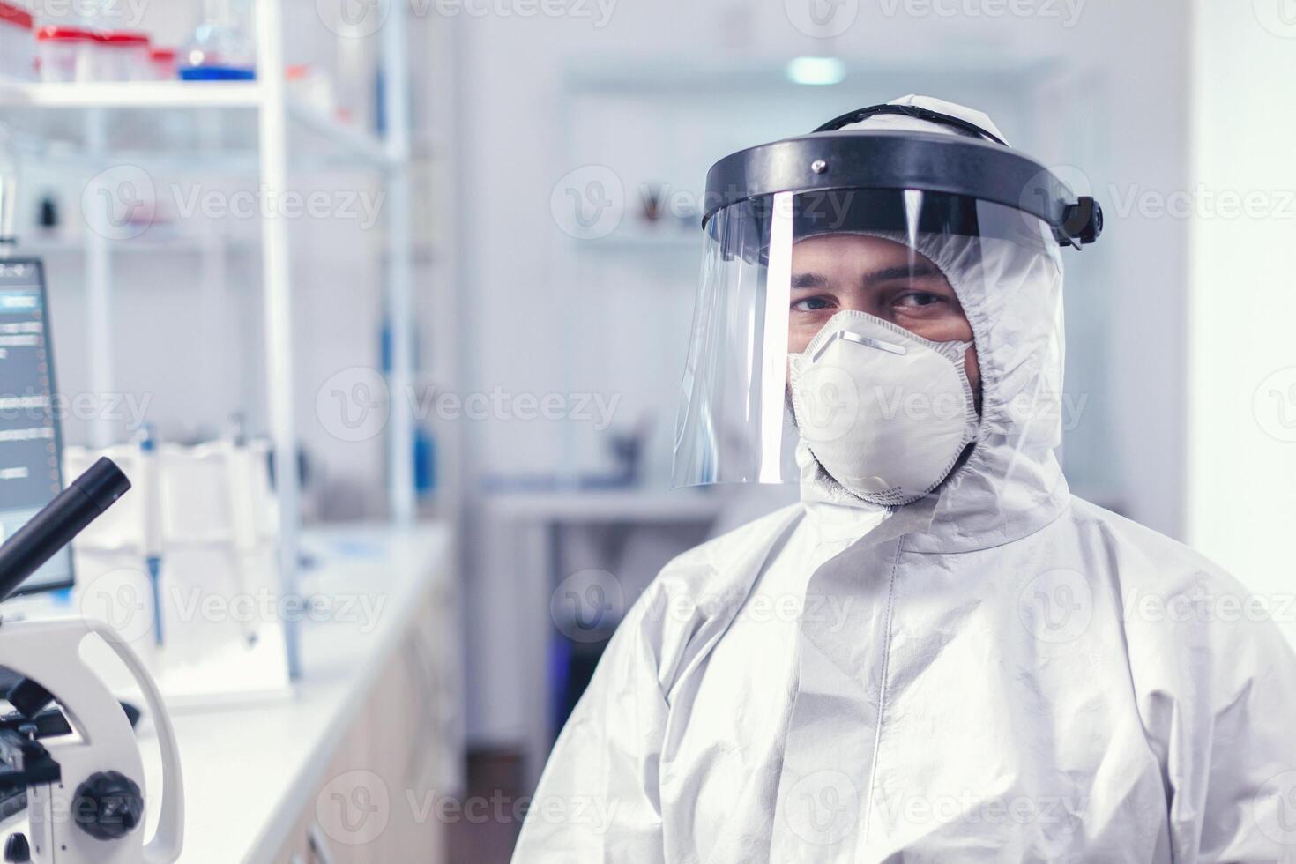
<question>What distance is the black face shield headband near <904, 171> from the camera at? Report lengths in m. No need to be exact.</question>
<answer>1.01 meters or so.</answer>
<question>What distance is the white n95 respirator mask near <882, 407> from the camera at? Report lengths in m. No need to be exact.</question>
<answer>1.04 meters or so.</answer>
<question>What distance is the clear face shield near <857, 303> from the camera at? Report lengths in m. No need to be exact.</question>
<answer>1.06 meters or so.</answer>
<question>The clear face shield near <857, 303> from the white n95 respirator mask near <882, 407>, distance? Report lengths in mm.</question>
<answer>Around 75 millimeters, point to point.</answer>
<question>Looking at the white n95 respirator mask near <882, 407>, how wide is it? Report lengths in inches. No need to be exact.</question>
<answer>Roughly 5 inches.</answer>
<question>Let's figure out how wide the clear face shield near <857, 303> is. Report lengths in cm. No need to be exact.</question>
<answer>It measures about 31 centimeters.</answer>
